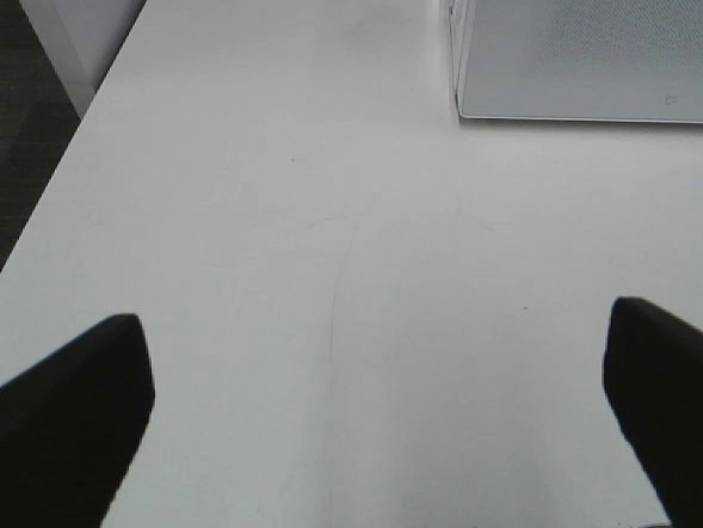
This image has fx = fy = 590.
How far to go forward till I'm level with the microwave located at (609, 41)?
I'd say 0.392m.
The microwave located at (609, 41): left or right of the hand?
Confirmed: right.
